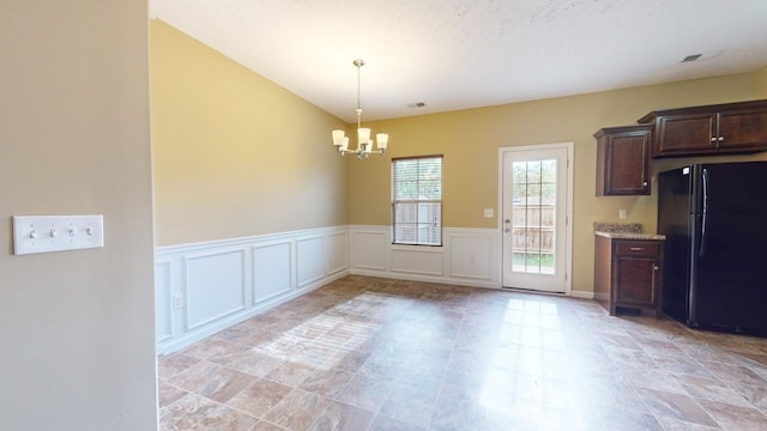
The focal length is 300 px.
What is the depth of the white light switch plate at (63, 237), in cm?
90.8
